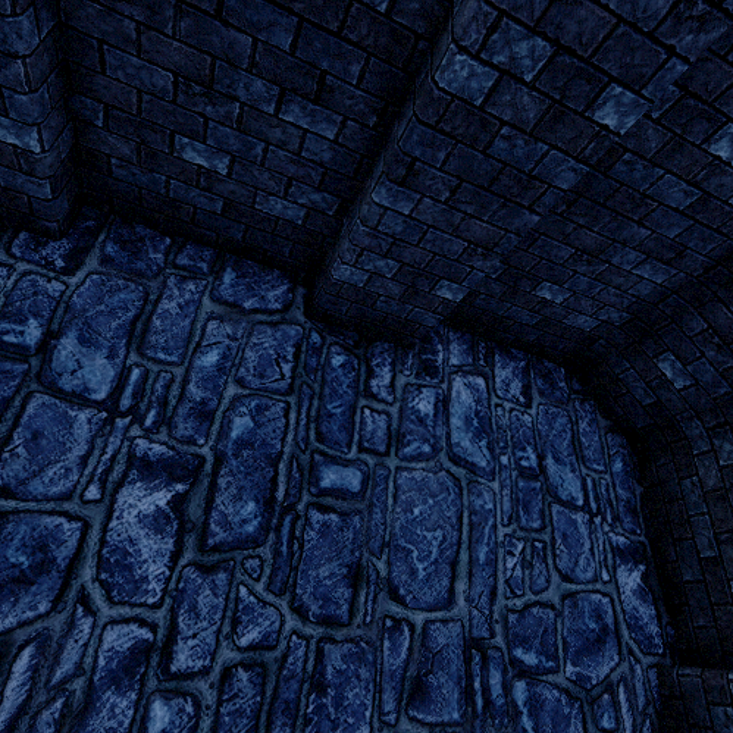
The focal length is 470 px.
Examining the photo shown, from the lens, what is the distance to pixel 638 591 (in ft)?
12.8

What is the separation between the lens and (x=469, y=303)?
410cm

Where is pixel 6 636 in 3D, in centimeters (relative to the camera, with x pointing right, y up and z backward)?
(-174, -131, -233)

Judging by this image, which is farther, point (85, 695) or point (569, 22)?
point (85, 695)

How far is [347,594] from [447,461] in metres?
1.27

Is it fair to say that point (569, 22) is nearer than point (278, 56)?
Yes

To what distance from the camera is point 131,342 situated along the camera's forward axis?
10.5 feet

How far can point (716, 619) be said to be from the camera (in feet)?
11.8

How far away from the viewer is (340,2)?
2258 millimetres

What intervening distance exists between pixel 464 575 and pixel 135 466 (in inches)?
92.2

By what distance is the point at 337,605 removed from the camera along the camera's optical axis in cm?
296

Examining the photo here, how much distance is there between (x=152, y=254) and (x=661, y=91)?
130 inches

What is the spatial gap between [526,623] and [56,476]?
325cm

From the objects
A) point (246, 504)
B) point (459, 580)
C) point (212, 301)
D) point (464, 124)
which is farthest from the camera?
point (212, 301)

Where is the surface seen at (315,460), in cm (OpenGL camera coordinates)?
(-36, -66, -333)

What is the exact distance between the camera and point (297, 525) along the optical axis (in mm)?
3084

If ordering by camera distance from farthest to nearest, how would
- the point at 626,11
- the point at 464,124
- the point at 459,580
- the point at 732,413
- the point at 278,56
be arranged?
1. the point at 732,413
2. the point at 459,580
3. the point at 278,56
4. the point at 464,124
5. the point at 626,11

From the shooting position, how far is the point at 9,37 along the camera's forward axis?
85.9 inches

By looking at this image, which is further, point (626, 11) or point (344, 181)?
point (344, 181)

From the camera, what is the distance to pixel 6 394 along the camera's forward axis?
279cm

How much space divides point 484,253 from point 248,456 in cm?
205

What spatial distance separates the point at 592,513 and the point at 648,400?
121 cm

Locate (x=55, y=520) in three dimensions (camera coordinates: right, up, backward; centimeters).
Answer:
(-169, -84, -261)
